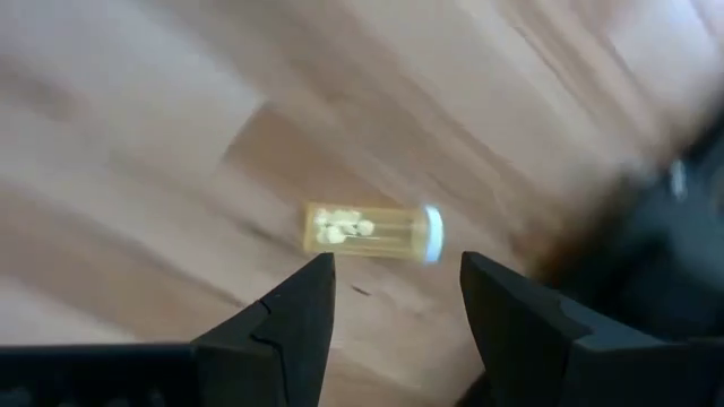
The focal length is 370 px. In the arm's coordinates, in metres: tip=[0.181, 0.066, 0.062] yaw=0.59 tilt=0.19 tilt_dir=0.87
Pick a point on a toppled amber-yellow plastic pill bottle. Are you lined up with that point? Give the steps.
Toppled amber-yellow plastic pill bottle: at (373, 231)
Going straight down, the gripper lands at: (361, 194)
Gap right in the picture ≈ 0.006 m
Gap up in the picture ≈ -0.021 m
Picture right, in the arm's axes = (cos(yaw), sin(yaw)) = (cos(0.59), sin(0.59)) = (0.831, 0.556)
Picture up, in the arm's axes = (-sin(yaw), cos(yaw)) = (-0.556, 0.831)
Move = gap right × picture right + gap up × picture up = 0.006 × (0.831, 0.556) + (-0.021) × (-0.556, 0.831) = (0.017, -0.014) m
Target = tip + move = (0.181, 0.066) + (0.017, -0.014) = (0.198, 0.052) m
Length of the move = √(0.017² + (-0.014)²) = 0.022 m
Lined up (within 0.02 m)? 0.022 ≥ 0.02, so no
